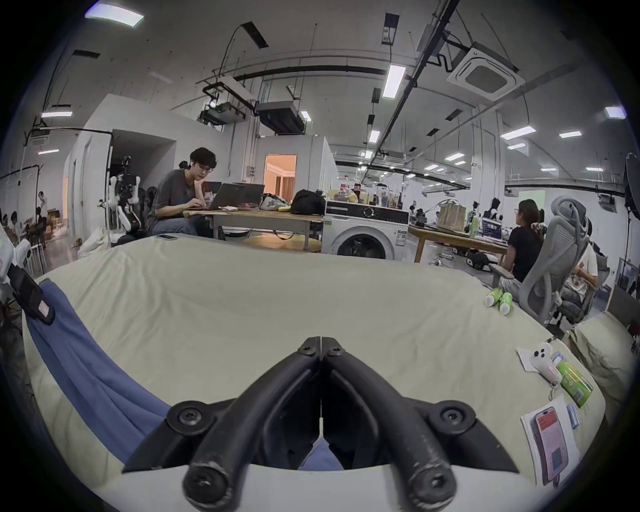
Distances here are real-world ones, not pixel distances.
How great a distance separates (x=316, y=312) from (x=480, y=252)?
4.315 m

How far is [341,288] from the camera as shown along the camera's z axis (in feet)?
1.891

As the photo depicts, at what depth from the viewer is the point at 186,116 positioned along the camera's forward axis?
10.653ft

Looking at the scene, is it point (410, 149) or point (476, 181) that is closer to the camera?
point (476, 181)

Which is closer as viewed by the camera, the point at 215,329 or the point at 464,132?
the point at 215,329

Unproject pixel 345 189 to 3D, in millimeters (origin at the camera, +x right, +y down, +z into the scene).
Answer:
(217, -557, 1521)

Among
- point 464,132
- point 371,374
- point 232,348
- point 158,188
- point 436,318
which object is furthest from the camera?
point 464,132

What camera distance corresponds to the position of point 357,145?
271.88 inches

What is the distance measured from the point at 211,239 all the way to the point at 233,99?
18.792 feet

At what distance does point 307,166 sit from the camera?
5.775 meters

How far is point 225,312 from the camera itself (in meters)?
0.378

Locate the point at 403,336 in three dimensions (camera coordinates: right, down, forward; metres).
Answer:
(0.178, 0.171, 0.356)

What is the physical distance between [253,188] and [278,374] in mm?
1606

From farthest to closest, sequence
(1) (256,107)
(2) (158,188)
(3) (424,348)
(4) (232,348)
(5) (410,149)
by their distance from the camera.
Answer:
(5) (410,149), (1) (256,107), (2) (158,188), (3) (424,348), (4) (232,348)

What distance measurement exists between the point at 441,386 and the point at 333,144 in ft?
27.579

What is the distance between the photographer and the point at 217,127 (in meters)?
4.770

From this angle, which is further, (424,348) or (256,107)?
(256,107)

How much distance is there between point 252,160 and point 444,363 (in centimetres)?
688.3

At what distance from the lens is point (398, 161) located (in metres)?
6.968

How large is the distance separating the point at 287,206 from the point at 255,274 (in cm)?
85.5

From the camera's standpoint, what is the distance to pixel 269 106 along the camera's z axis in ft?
13.216

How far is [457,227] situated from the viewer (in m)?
1.129

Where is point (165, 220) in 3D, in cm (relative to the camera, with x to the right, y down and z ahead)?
(-118.4, -27.1, 112.0)
